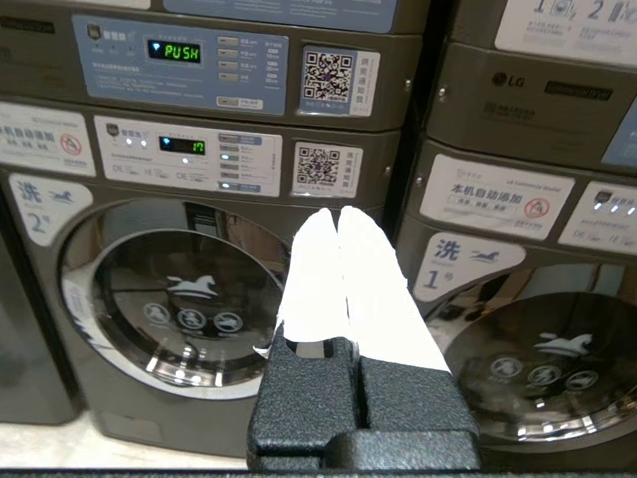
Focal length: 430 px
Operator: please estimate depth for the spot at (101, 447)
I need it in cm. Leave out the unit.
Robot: 113.8
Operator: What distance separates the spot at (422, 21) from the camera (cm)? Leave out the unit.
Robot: 54.3
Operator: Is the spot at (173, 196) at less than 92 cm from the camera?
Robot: yes
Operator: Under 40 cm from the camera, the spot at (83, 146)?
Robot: no
